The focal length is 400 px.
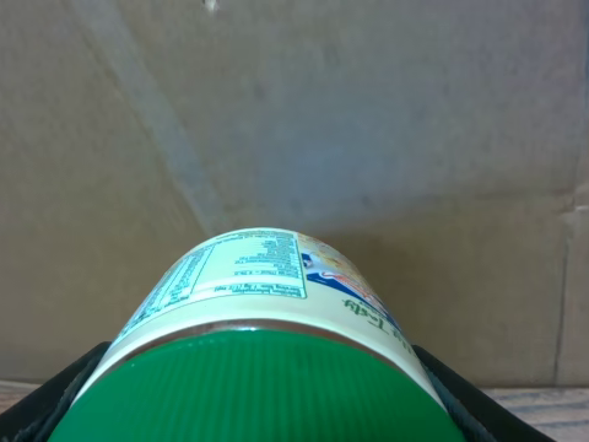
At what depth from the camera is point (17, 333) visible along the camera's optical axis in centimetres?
27.1

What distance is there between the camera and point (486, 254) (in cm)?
16.6

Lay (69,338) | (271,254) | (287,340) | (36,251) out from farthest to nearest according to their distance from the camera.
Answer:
(69,338) > (36,251) > (271,254) > (287,340)

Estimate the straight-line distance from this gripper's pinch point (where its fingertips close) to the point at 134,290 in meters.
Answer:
0.146

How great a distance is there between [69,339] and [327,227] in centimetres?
21.0

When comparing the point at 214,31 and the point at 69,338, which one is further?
the point at 69,338

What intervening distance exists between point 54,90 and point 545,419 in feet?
0.858

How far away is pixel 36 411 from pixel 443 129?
13.1cm

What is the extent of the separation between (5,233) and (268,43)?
0.576 ft

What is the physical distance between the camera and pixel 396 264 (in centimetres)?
17.6

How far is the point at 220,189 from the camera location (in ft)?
0.534

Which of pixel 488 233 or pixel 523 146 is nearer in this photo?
pixel 523 146

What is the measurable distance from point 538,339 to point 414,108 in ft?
0.439

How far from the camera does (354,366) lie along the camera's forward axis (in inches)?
2.48

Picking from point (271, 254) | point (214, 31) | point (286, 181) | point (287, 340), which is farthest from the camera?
point (286, 181)

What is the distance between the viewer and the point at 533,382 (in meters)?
0.213

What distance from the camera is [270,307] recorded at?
2.82 inches

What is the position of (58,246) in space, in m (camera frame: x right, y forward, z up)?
(-0.124, 0.200, -0.013)

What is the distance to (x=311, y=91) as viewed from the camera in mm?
131

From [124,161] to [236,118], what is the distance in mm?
54

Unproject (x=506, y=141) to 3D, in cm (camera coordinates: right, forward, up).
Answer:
(6.9, 13.5, 2.6)

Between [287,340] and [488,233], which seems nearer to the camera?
[287,340]

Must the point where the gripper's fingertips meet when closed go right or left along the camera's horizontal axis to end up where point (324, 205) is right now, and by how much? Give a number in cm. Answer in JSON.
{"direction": "right", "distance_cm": 1.9}

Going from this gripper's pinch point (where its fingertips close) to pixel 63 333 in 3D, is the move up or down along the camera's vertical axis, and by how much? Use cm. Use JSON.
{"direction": "down", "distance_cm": 4.2}

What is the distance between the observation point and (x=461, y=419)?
6.6cm

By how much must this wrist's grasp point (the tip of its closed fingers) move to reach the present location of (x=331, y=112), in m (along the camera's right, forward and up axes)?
(0.020, 0.040, 0.071)

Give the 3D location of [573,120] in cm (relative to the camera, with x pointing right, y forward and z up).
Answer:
(8.6, 12.8, 3.1)
